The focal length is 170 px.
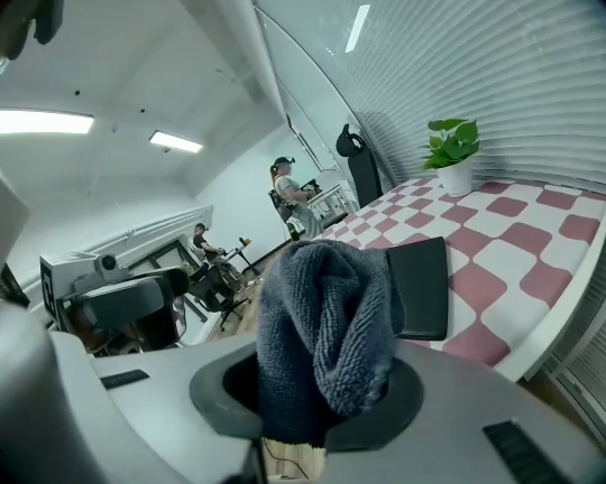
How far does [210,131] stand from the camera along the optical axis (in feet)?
10.681

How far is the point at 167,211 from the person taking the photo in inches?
122.93

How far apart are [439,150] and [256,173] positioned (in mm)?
4052

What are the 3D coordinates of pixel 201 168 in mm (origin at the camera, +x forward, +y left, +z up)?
(3751, 2599, 1871)

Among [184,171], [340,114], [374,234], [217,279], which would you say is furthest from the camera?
[184,171]

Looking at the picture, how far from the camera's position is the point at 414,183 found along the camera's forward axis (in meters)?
0.669

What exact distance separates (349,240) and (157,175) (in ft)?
15.337

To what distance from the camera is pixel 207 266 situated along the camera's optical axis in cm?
203.1

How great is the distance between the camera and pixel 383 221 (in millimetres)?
549

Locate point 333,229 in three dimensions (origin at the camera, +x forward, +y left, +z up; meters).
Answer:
(0.810, -0.150, 0.063)

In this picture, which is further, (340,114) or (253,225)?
(253,225)

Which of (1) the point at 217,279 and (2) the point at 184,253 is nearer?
(1) the point at 217,279

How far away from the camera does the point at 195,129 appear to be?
2.863 metres

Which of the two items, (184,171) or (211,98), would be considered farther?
(184,171)

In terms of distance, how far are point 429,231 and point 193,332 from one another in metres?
3.558

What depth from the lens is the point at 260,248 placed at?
4301mm

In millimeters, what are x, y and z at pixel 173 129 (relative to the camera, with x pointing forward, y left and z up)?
(2405, 2486, 2144)

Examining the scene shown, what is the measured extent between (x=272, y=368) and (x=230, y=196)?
445.4cm

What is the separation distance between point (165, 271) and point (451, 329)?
32.4cm

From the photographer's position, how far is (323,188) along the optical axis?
7.141 ft

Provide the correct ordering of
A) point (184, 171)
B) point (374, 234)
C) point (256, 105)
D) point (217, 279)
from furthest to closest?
point (184, 171)
point (256, 105)
point (217, 279)
point (374, 234)

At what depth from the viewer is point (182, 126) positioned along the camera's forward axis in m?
2.501

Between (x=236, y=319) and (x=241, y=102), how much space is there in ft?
14.480
